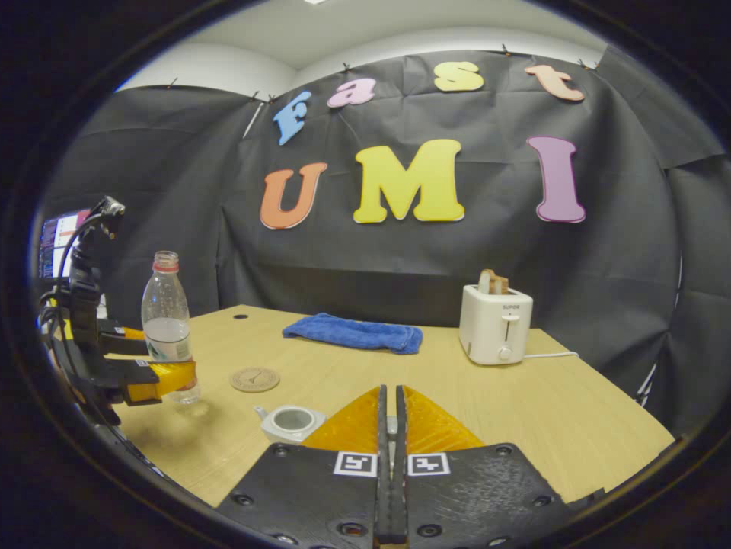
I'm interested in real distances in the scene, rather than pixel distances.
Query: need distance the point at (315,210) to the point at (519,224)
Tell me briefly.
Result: It's about 70.5 centimeters.
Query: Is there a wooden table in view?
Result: yes
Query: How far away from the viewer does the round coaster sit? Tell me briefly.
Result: Close to 37.4 centimeters.
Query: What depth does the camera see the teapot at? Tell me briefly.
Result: I'd say 21.3 centimeters.
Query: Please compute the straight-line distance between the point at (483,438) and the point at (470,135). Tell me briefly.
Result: They're about 88.5 centimeters apart.
